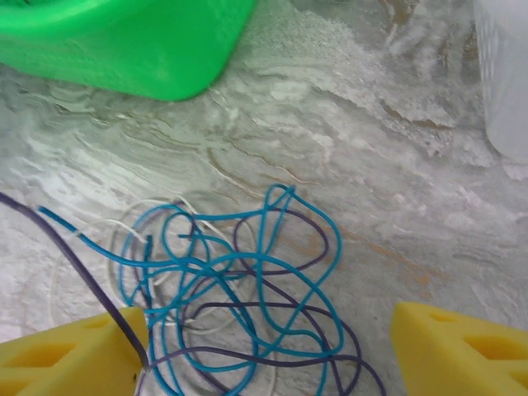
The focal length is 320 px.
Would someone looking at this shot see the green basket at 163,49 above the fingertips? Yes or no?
Yes.
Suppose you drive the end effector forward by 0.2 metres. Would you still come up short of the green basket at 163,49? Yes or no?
No.
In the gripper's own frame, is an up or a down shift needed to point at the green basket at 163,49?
Up.
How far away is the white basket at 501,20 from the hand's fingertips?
7.8 inches.
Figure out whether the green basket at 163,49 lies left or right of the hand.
Left.
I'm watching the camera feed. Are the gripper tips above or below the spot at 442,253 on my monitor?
Below.
